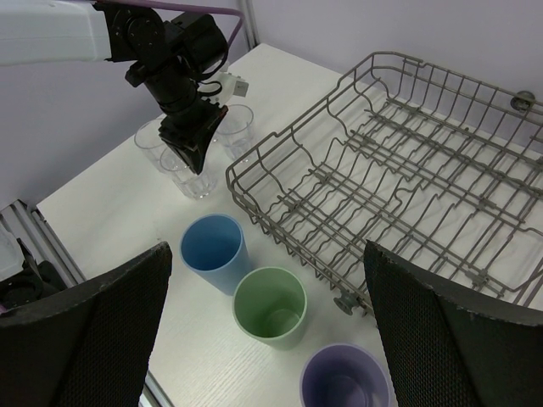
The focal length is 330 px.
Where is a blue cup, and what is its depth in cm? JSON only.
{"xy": [212, 248], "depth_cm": 49.9}
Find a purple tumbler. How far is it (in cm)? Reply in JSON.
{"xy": [342, 376], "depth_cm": 42.8}
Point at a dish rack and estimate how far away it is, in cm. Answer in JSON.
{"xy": [405, 160], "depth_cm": 60.9}
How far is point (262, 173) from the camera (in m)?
0.654
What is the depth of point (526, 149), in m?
0.580
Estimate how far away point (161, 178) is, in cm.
69.1
